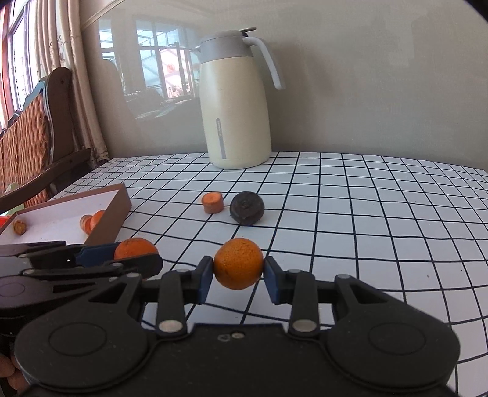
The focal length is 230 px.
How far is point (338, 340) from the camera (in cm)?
4.8
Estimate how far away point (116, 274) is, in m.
0.125
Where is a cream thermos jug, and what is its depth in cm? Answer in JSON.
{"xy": [232, 98], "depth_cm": 36.7}
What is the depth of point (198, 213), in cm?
32.1
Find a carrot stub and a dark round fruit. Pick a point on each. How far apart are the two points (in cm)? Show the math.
Carrot stub: pixel (212, 202), depth ≈ 29.8 cm
Dark round fruit: pixel (246, 205), depth ≈ 27.3 cm
Offset across the image ≈ 4.4 cm
Depth offset = 29.8 − 27.3 = 2.5 cm
Straight-line distance = √(offset across the image² + depth offset²) = √(4.4² + 2.5²) = 5.1 cm
